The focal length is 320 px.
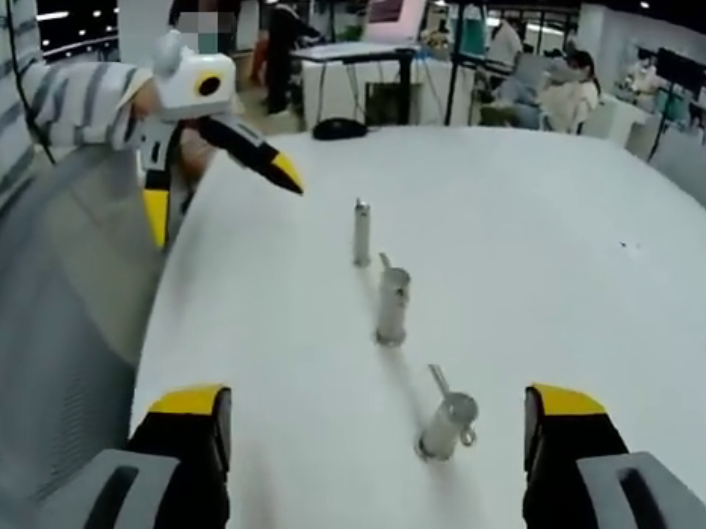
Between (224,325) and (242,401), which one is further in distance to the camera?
(224,325)

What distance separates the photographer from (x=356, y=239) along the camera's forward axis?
303mm

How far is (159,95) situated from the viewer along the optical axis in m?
0.225

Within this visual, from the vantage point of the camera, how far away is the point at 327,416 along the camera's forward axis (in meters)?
0.202

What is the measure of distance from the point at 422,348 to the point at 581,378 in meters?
0.142

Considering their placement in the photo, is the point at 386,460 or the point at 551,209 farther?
the point at 551,209

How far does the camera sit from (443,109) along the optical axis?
77.04 inches

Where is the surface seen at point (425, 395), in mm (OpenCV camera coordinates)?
(51, 94, 212)

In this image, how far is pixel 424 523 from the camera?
142 millimetres

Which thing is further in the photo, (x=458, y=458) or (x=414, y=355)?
(x=414, y=355)

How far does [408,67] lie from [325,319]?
85.9 cm

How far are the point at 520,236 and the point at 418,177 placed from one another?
0.611ft

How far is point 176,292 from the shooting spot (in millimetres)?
290

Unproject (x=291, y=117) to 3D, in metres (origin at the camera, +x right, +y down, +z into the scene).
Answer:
(-0.692, -1.599, 3.205)

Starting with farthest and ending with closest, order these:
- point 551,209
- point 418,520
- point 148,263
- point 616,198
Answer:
point 616,198, point 551,209, point 148,263, point 418,520

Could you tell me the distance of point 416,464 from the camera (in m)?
0.173

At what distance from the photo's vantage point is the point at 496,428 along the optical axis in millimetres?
187

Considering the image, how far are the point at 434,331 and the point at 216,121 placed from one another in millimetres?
288

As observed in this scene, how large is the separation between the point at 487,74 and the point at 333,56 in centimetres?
276.6

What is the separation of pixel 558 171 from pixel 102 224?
738 mm

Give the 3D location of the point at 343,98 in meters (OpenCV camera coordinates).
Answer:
(-0.071, -1.116, 1.971)

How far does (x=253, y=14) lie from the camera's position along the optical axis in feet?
12.317

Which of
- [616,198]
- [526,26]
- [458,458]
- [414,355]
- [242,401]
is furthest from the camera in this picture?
[526,26]
